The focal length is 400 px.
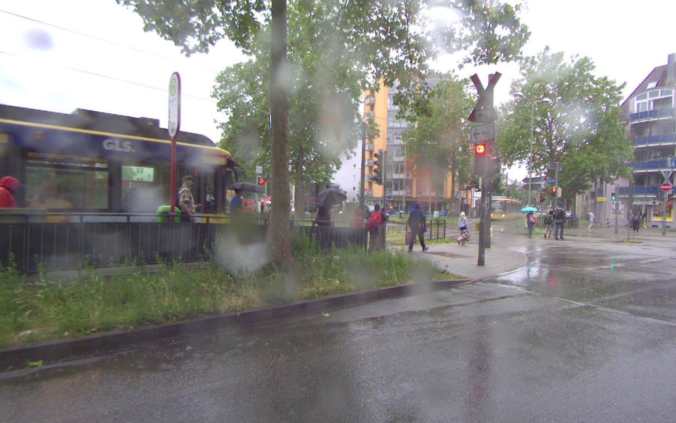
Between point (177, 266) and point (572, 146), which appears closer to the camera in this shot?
point (177, 266)

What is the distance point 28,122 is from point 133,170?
213 centimetres

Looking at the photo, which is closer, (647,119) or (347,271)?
(347,271)

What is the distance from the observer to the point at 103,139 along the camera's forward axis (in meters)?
8.69

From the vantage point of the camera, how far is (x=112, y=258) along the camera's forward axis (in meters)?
6.57

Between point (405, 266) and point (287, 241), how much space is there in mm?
2774

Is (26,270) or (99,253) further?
(99,253)

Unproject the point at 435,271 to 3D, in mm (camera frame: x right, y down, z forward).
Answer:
(2088, 1237, 8597)

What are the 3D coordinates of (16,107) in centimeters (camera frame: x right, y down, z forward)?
(-648, -202, 783)

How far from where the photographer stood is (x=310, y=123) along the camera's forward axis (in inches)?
1267

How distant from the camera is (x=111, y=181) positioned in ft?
29.3

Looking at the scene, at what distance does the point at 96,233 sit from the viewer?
21.1 feet

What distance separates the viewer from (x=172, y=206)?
7.53 meters

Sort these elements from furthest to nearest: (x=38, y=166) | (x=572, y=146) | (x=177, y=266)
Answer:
(x=572, y=146) > (x=38, y=166) > (x=177, y=266)

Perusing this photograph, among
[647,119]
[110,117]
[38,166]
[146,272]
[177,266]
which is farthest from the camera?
[647,119]

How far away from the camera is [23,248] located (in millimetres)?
5760

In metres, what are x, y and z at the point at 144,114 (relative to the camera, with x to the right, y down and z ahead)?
(-4.77, -2.28, 9.62)

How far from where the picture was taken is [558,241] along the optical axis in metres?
20.6

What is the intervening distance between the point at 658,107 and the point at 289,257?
176ft

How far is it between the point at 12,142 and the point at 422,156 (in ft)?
166

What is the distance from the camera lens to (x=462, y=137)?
10.9 meters

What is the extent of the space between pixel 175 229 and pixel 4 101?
14.3 ft

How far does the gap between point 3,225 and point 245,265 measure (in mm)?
3482
